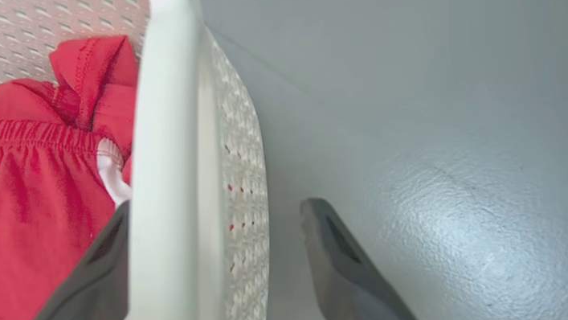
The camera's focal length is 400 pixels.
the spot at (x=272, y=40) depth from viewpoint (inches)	9.2
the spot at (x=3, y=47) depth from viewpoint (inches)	7.1
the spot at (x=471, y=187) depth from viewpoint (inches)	7.9
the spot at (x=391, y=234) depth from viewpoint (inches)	8.1
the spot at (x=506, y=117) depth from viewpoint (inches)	8.0
